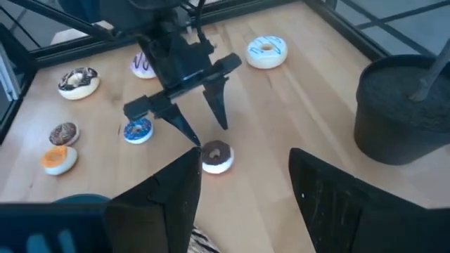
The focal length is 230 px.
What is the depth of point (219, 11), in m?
0.611
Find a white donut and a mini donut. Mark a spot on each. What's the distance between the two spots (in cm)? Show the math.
White donut: at (139, 65), depth: about 48.2 cm
Mini donut: at (218, 154), depth: about 31.6 cm
Gap in the image plane: about 24.2 cm
Depth gap = 48.2 - 31.6 = 16.6 cm
Straight-line distance = sqrt(gap in the image plane^2 + depth gap^2) = sqrt(24.2^2 + 16.6^2) = 29.3 cm
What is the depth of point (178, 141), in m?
0.374
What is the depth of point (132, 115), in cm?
28.2
